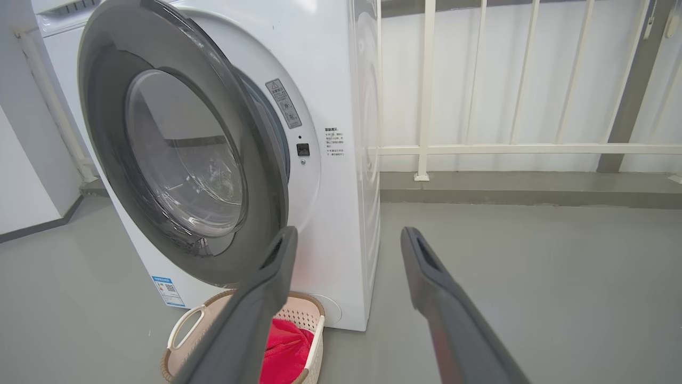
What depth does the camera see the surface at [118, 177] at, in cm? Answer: 56.1 cm
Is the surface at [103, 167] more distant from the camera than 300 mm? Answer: yes
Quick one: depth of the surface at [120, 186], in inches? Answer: 22.4 in
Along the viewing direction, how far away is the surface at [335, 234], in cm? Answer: 54.1 cm
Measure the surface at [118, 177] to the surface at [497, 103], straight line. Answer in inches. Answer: 59.9 in
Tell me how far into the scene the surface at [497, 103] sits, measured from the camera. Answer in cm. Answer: 125.4 cm
